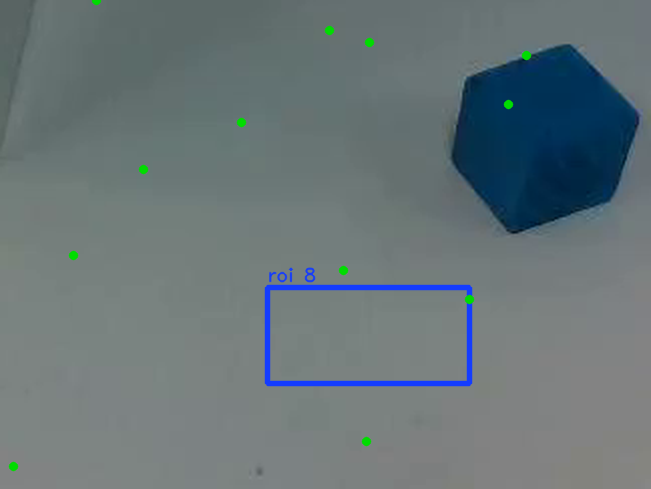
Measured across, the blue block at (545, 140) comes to 7.8 cm.
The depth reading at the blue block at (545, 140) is 48.1 cm.
